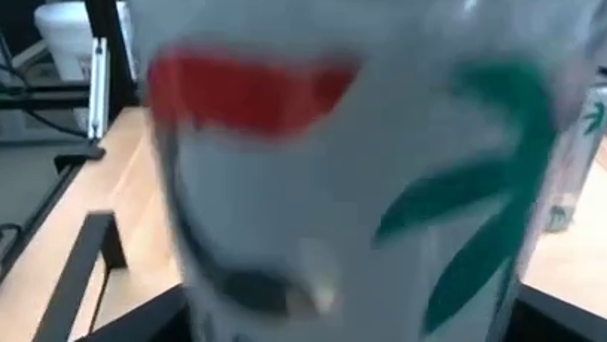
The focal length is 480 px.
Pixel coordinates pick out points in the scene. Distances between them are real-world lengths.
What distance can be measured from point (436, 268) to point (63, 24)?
2.702 metres

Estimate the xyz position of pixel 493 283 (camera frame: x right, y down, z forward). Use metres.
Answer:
(0.027, 0.016, 0.066)

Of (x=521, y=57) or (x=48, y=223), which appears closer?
(x=521, y=57)

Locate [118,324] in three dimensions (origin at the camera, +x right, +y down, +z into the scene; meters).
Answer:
(-0.031, 0.025, 0.078)

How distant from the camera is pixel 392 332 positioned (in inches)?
2.54

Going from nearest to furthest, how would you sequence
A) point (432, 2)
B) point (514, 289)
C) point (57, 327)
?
point (432, 2) < point (514, 289) < point (57, 327)

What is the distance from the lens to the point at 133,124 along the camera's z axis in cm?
72.4

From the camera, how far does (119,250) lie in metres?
0.225

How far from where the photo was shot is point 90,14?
2.328 ft

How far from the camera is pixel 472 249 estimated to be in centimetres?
6.1

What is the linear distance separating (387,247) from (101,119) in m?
0.712

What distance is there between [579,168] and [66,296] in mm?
447

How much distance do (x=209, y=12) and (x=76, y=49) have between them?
2.714 m

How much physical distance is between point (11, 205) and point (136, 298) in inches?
85.83

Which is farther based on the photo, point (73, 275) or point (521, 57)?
point (73, 275)

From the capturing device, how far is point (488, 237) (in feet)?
0.201

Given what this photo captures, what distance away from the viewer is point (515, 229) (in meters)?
0.063

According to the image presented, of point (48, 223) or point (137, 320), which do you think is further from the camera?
point (48, 223)

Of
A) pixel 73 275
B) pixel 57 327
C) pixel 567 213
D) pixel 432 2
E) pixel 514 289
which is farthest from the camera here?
pixel 567 213

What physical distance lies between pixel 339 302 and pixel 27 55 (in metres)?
4.091

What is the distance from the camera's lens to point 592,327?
7.4 cm

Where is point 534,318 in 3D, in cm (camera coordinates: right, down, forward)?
(4.1, 2.6, 8.3)

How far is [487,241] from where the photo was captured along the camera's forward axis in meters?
0.061
